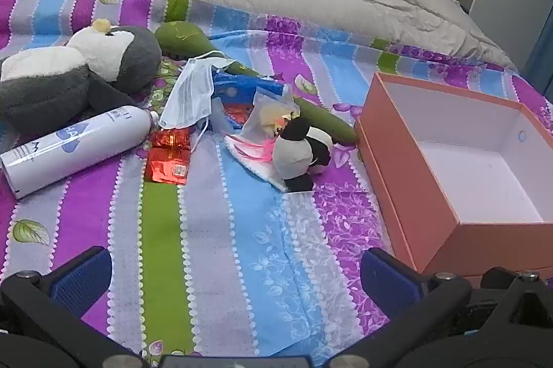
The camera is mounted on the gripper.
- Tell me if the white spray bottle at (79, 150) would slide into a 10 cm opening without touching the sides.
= yes
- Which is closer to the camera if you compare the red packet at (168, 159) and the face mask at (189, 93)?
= red packet
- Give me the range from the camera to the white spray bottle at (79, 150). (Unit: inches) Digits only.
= 18.0
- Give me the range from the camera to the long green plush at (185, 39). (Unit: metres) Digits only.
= 0.711
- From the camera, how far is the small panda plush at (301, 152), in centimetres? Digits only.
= 47.7
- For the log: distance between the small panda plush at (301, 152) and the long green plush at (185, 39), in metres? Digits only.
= 0.370
